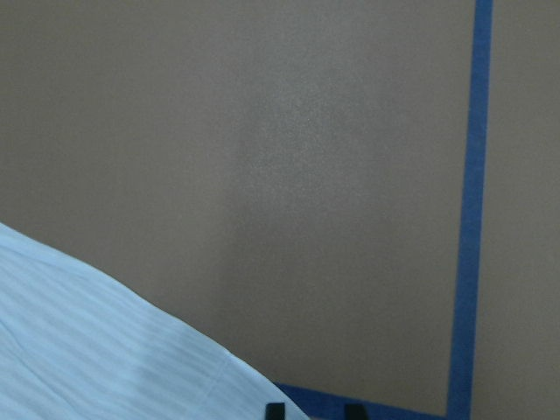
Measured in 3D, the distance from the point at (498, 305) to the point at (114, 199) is 178 mm.
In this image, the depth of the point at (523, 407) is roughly 167 mm.
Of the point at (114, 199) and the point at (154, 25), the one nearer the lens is the point at (114, 199).
